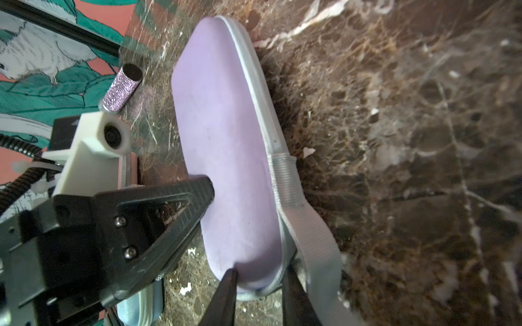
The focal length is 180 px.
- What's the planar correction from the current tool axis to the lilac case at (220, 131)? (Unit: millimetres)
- 25 millimetres left; 55 millimetres up
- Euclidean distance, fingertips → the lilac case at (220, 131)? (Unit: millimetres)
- 79 millimetres
